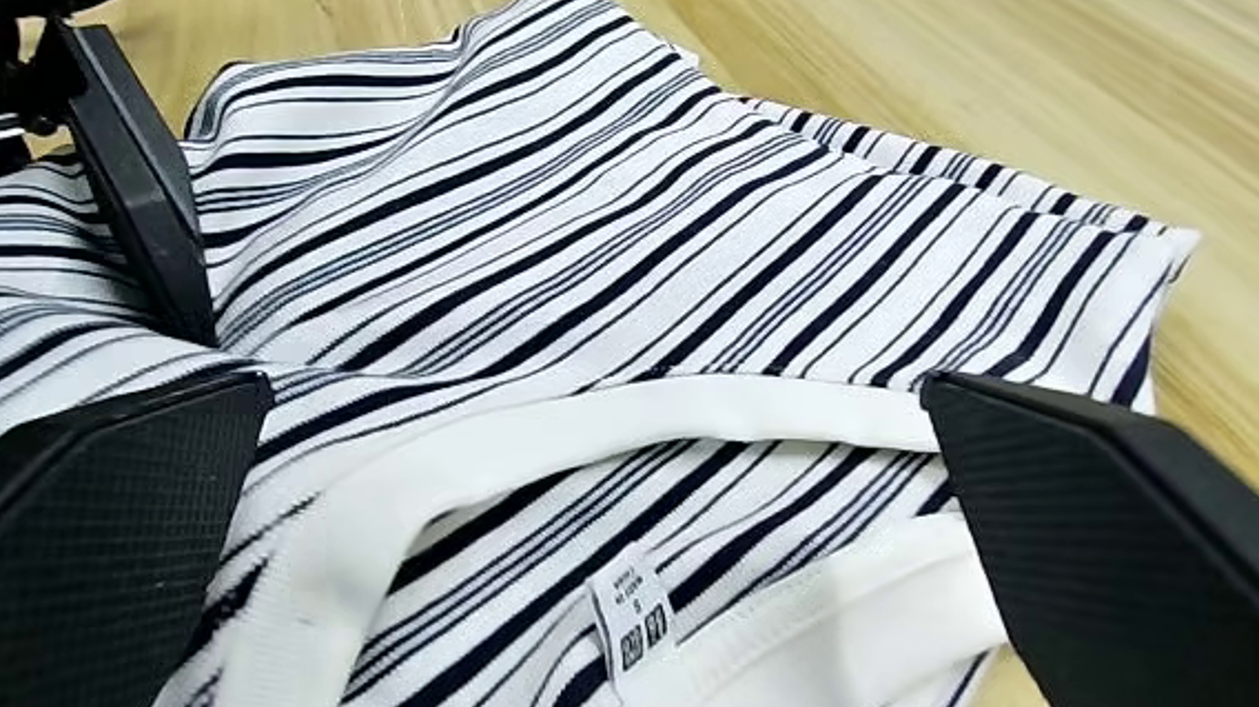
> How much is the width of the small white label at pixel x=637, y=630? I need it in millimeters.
12 millimeters
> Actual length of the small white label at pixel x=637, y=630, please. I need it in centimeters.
1.8 centimeters
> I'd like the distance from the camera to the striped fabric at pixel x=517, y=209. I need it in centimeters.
17.8 centimeters
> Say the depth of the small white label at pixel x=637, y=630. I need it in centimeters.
11.0 centimeters
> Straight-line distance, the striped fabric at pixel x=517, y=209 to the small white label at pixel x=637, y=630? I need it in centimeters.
11.1 centimeters
